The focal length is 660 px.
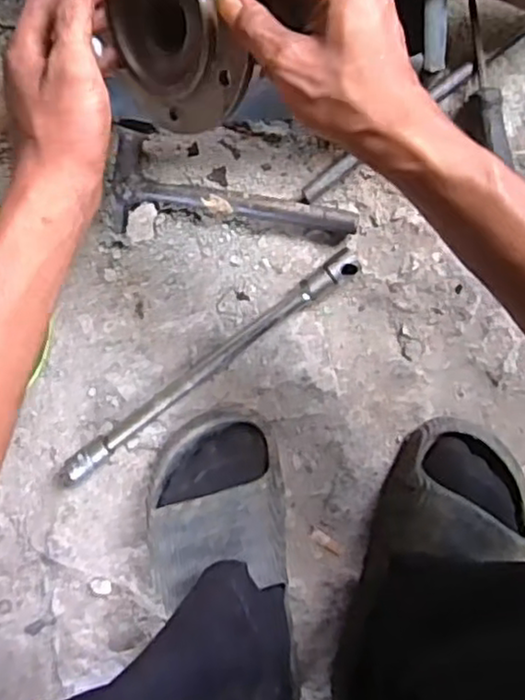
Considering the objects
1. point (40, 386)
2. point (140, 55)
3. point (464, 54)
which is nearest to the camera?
point (140, 55)

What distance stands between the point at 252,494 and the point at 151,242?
0.738 feet

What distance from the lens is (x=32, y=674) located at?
613 mm

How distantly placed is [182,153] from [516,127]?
0.281 meters

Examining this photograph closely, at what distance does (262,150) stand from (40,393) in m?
0.286

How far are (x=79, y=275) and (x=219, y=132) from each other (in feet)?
0.563

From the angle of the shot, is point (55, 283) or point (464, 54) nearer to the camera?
point (55, 283)

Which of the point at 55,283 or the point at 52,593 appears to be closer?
the point at 55,283

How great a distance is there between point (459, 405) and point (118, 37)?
406 mm

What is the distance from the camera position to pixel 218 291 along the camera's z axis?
567 millimetres

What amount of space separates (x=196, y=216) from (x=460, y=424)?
0.926 ft

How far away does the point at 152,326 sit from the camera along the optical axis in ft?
1.870

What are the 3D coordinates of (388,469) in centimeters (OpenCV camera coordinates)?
(11.0, 10.3, 59.4)

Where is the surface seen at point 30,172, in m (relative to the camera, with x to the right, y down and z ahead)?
(-0.122, -0.094, 0.341)

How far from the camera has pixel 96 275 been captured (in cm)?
56.6

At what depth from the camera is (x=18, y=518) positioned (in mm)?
595

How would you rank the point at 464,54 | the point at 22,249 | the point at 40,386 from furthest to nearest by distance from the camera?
the point at 40,386
the point at 464,54
the point at 22,249

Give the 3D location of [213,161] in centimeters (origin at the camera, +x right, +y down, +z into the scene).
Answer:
(-4.2, -16.1, 55.4)

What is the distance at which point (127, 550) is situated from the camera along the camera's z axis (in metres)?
0.593

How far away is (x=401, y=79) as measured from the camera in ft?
1.064

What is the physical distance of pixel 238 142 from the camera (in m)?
0.550

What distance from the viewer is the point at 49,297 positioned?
351mm

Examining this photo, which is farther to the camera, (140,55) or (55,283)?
(140,55)
